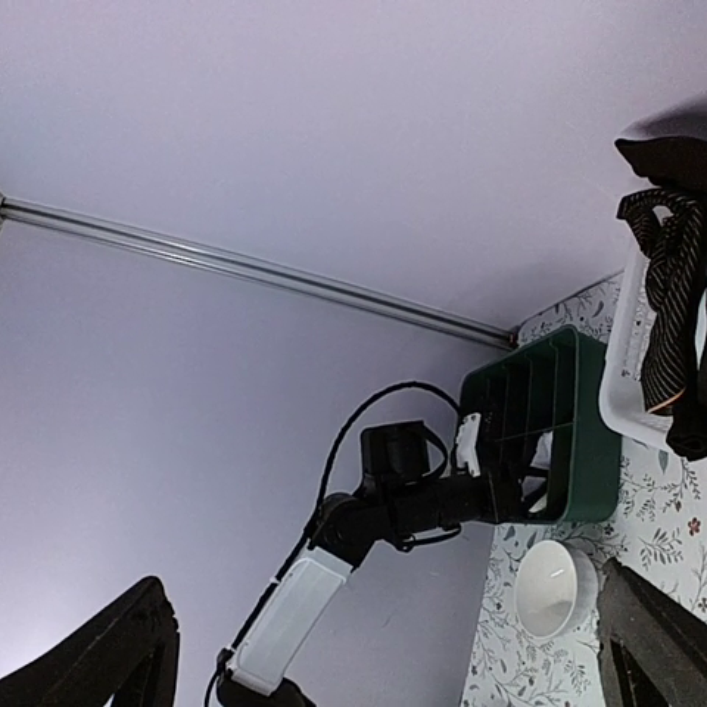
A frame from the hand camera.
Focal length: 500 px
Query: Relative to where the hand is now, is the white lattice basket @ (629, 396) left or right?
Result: Right.
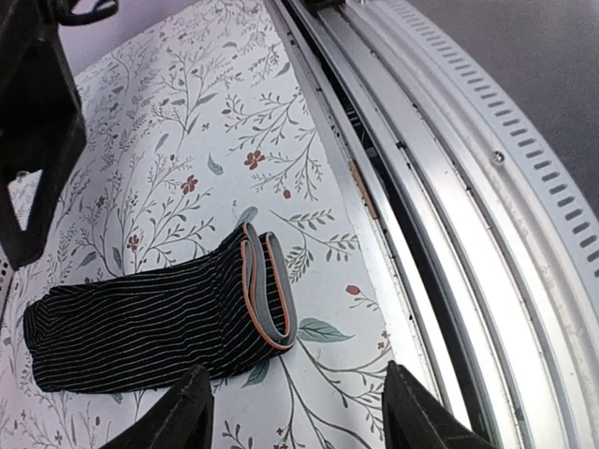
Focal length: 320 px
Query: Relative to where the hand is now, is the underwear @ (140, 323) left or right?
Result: Left.
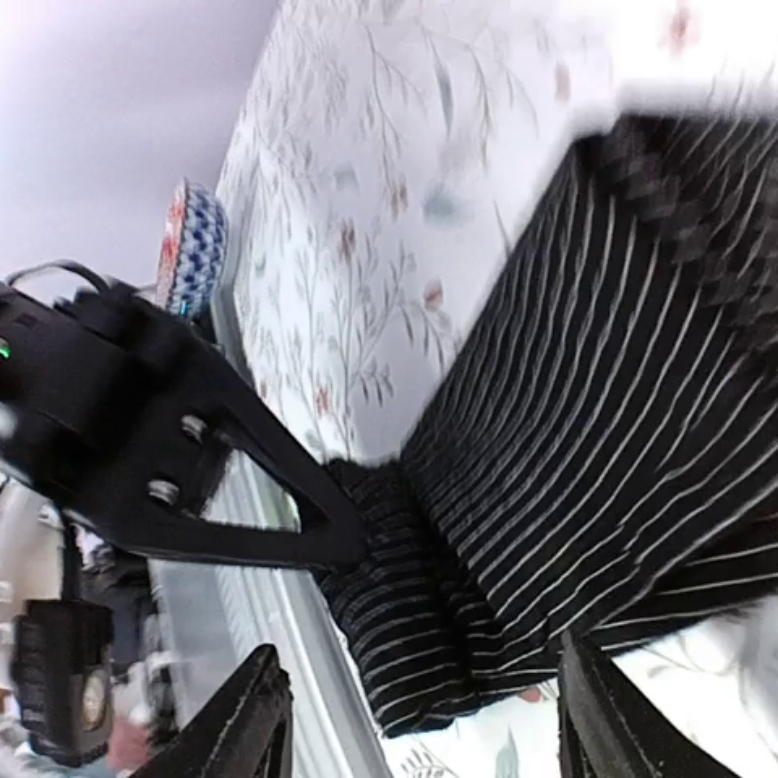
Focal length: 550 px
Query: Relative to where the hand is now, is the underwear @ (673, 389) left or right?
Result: Right.
